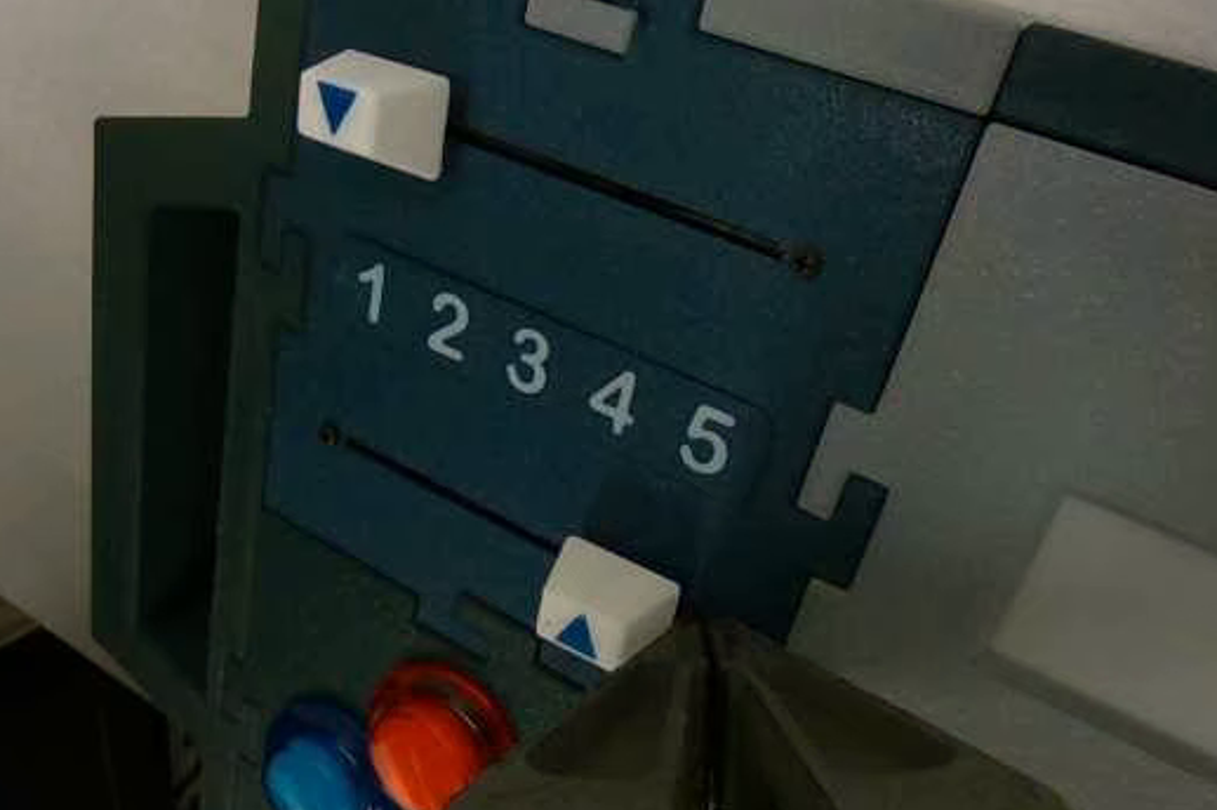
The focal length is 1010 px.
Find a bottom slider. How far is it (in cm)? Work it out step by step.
Pixel: (610, 603)
Edge pixels: (580, 660), (628, 558)
Apparent size = √((628 - 580)² + (660 - 558)²) = 113 px
Physical size ≈ 1.6 cm
Distance = focal length × physical size / apparent size = 1010 × 1.6 / 113 = 14.3 cm
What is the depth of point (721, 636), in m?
0.13
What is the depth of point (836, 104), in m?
0.12
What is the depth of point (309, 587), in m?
0.18
